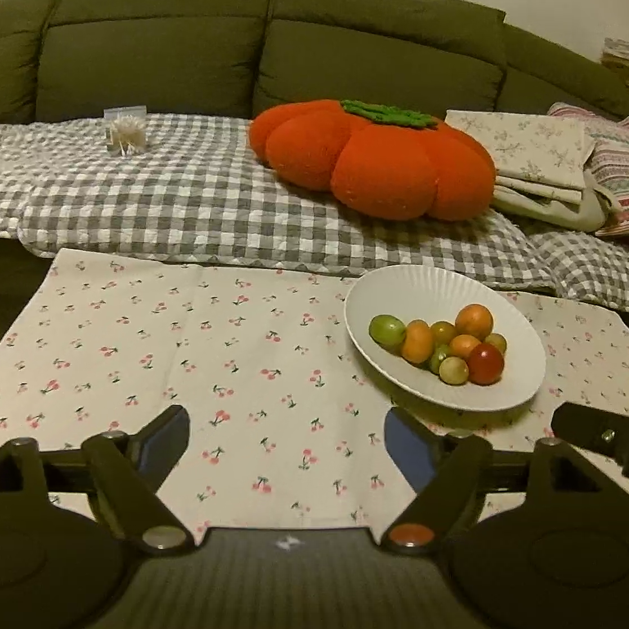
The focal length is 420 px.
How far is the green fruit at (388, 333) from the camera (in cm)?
38.6
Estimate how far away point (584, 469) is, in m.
0.07
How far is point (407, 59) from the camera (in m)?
0.82
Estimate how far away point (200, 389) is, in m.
0.35
